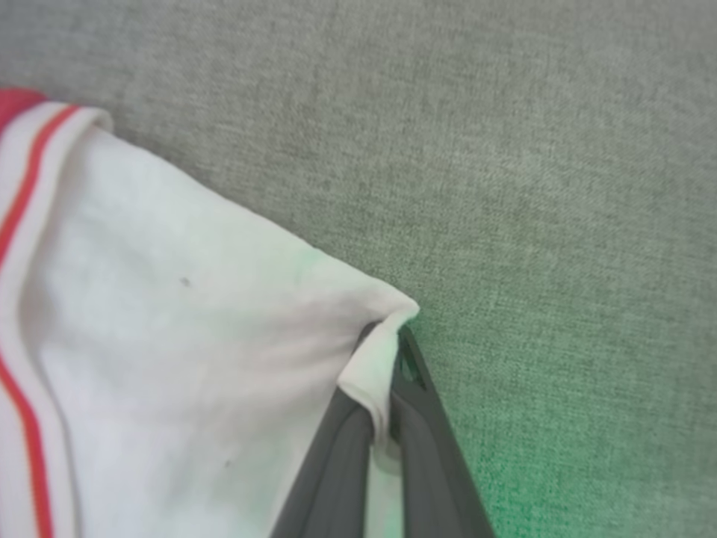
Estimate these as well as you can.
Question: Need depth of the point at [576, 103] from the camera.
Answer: 4.3 inches

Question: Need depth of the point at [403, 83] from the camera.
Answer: 4.1 inches

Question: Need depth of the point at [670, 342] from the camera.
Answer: 4.0 inches

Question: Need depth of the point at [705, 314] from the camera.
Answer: 4.1 inches

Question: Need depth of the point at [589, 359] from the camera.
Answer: 3.9 inches

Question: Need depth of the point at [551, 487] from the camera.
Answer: 3.9 inches

